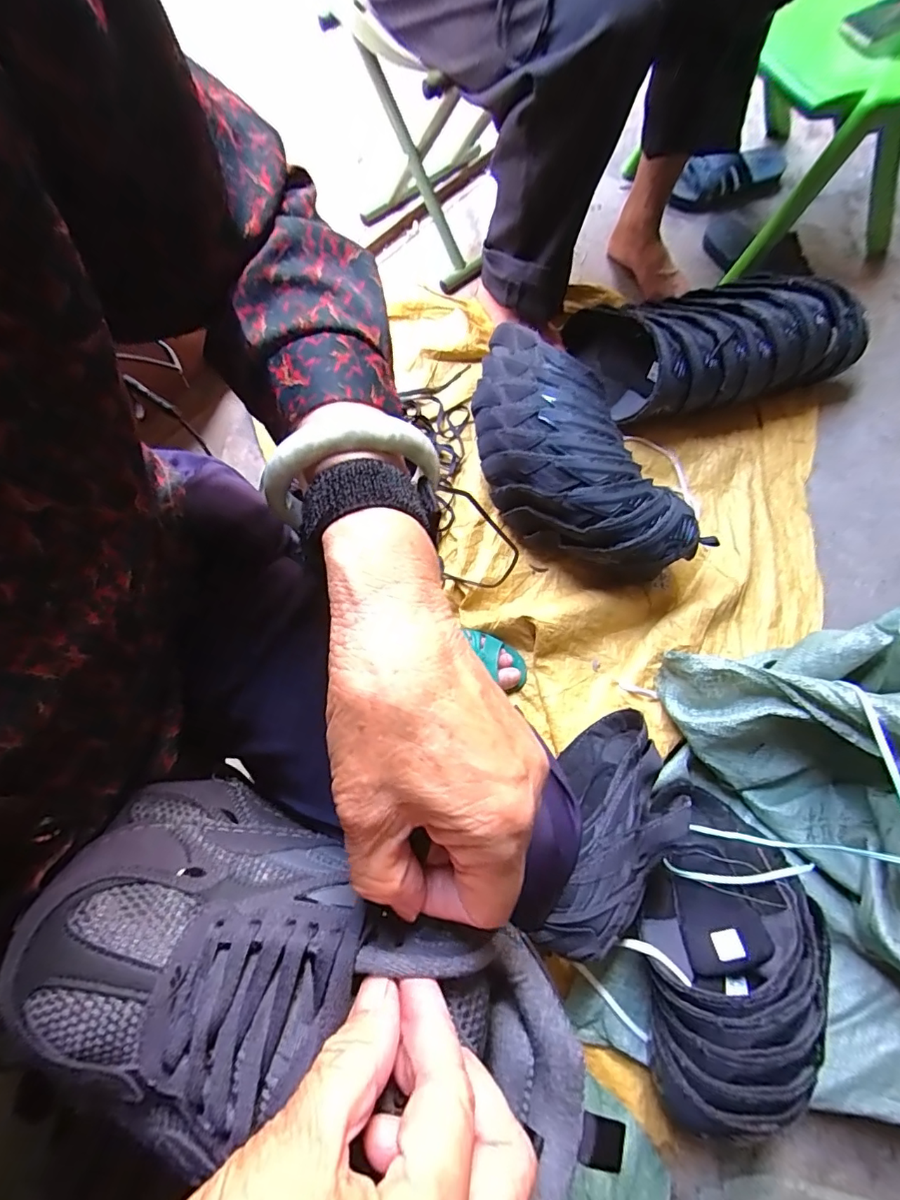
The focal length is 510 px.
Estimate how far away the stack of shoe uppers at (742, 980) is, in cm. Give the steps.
Opposite edges: (696, 786), (696, 1134)
Real span ≈ 37.7 cm
Apparent span = 1134 - 786 = 348 px
Distance = focal length · real span / apparent span = 510 · 37.7 / 348 = 55.2 cm
